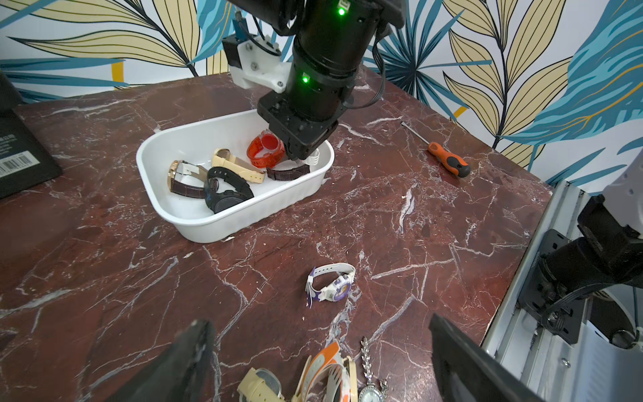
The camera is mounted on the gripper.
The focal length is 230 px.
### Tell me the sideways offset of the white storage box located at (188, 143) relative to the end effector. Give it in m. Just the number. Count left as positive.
+0.197

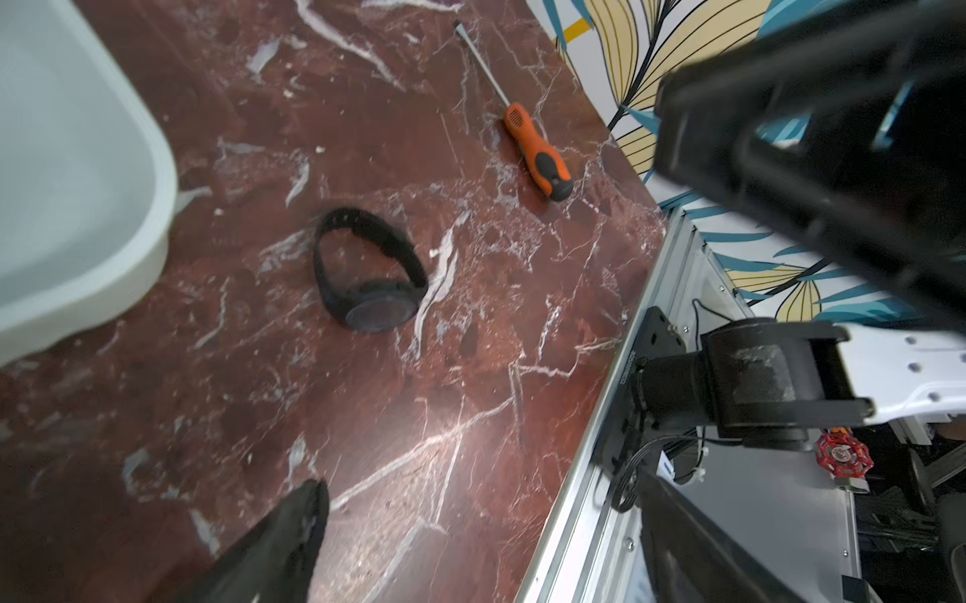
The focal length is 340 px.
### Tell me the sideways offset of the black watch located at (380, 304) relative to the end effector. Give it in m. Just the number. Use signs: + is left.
+0.058

